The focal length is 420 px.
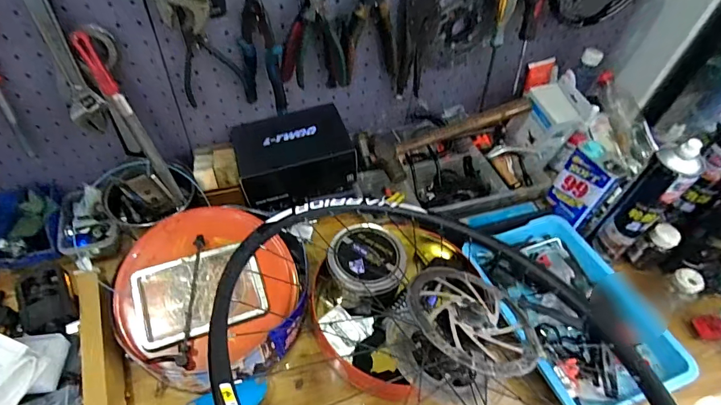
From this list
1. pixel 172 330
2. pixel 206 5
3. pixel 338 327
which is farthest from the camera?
pixel 338 327

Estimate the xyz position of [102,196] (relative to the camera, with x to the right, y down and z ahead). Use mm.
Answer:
(-478, -10, 736)

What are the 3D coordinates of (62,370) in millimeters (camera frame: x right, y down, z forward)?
(-425, 239, 551)

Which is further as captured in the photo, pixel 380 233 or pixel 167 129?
pixel 167 129

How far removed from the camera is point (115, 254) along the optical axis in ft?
2.47

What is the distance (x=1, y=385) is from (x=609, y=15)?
3.587ft

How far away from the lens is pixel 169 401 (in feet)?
1.92

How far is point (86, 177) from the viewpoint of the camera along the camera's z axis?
0.77 metres

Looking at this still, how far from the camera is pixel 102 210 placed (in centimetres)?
75.6

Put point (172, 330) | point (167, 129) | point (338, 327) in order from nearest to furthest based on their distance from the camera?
point (172, 330), point (338, 327), point (167, 129)

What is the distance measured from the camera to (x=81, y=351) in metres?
0.58

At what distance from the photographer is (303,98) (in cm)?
81.2

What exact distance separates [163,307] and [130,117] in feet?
0.98

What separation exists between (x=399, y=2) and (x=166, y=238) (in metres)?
0.55

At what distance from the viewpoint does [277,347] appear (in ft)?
1.99

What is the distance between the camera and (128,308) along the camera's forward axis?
1.970 ft

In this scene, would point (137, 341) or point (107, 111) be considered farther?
point (107, 111)

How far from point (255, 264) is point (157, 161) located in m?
0.25

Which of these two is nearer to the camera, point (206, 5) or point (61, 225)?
point (206, 5)

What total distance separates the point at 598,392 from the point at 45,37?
0.93 metres

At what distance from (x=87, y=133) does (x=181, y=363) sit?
1.455 feet

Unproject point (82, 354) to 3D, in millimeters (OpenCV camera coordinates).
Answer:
(-410, 223, 573)

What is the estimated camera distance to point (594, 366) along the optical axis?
658 millimetres
